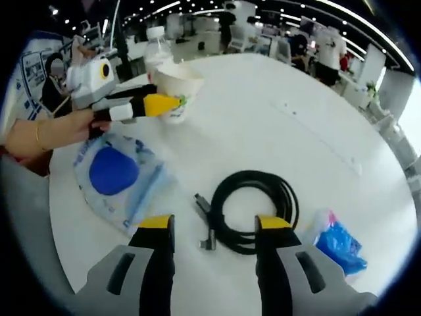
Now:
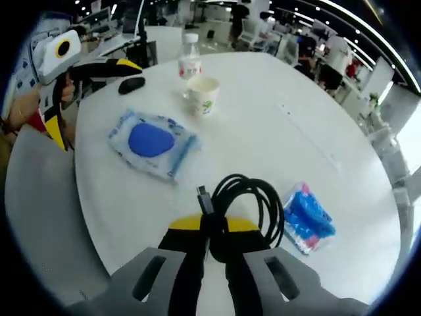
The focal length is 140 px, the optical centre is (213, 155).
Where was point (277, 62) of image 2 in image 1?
[269, 60]
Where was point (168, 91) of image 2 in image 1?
hidden
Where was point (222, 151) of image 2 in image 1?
[206, 179]
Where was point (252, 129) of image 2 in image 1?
[249, 140]
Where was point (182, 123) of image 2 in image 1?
[152, 143]
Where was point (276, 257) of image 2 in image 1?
on the gripper
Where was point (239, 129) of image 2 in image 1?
[230, 143]
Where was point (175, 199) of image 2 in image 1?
hidden
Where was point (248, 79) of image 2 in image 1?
[239, 80]
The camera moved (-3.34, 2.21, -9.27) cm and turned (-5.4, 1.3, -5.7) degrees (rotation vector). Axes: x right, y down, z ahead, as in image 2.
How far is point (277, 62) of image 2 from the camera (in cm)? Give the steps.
Same point in image 1: (269, 60)
Lens distortion: too large to triangulate
Depth by eye ≈ 69.3 cm
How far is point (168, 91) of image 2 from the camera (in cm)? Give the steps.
Same point in image 1: hidden, so can't triangulate
Depth by eye ≈ 36.9 cm
